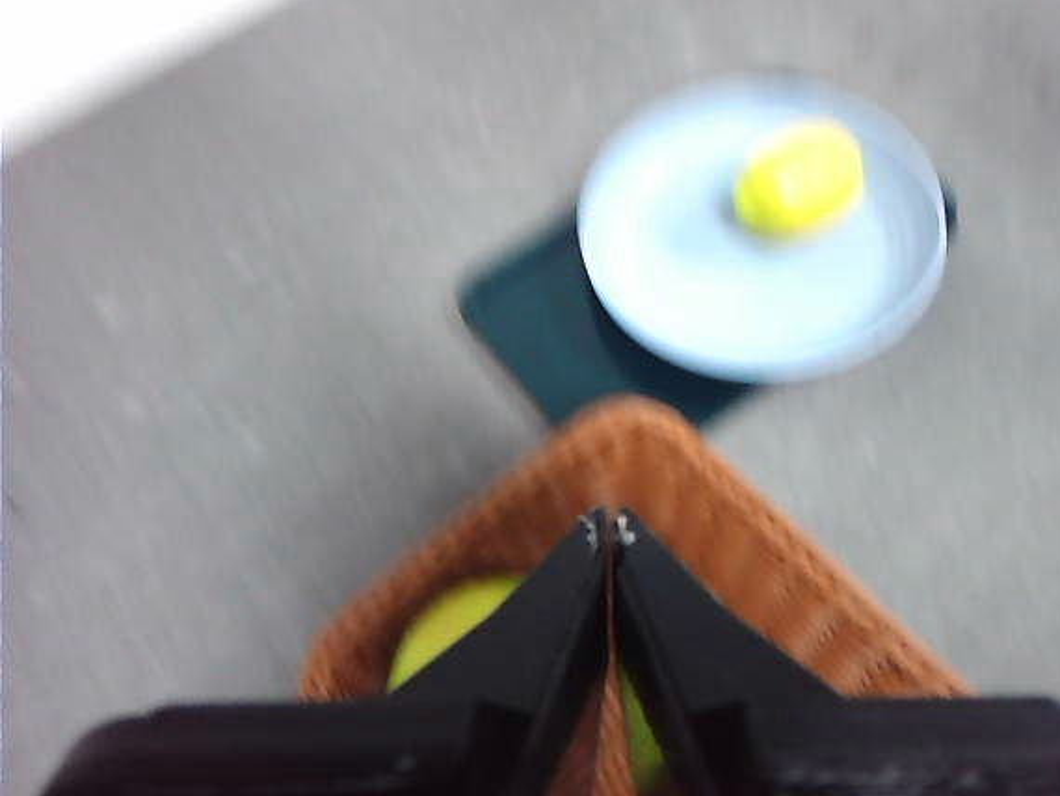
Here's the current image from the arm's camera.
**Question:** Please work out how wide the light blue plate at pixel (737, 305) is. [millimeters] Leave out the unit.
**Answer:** 208

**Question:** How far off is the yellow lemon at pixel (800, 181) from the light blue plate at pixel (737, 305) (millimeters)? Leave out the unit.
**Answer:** 78

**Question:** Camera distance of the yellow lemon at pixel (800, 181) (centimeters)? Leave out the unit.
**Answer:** 47.9

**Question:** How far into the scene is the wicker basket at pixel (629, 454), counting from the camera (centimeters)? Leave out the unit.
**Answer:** 39.3

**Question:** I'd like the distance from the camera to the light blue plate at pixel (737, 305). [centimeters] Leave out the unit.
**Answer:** 48.8

